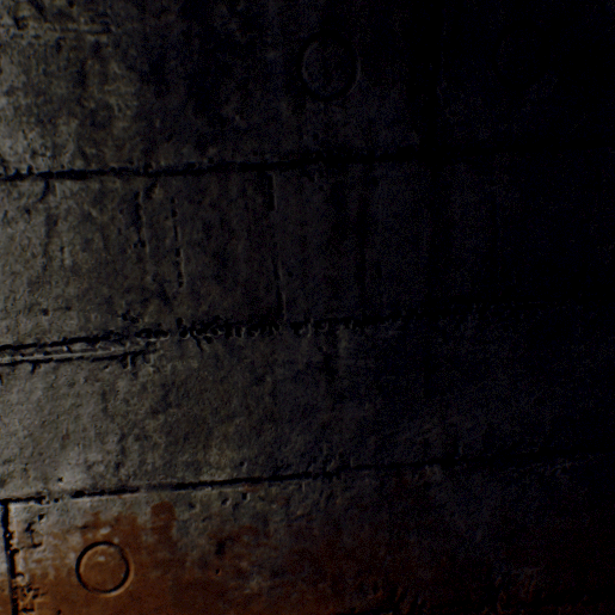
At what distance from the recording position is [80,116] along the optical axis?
2.54 ft

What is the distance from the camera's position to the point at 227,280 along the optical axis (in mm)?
816

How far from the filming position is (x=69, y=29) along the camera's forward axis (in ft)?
2.43

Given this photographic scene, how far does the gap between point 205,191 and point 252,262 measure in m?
0.17

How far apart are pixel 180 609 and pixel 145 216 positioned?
33.8 inches

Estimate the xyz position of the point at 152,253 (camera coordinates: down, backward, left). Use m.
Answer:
(-0.11, -0.81, 0.33)

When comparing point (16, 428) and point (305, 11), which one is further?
point (16, 428)

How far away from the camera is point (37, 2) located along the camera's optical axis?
72cm

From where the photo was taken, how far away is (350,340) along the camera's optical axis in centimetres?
82

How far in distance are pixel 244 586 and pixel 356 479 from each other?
1.13 ft

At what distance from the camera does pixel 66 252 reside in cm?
80

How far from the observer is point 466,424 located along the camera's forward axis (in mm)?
830

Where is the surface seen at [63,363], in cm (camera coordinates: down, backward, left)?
(12, -80, 52)

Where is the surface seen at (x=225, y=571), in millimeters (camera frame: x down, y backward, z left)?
(585, -810, 182)

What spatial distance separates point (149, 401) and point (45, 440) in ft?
0.78

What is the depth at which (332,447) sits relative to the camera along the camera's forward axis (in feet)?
2.69

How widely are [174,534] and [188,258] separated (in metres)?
0.60

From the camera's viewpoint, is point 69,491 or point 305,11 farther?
point 69,491

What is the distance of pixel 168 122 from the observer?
2.57 ft

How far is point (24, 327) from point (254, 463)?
57cm
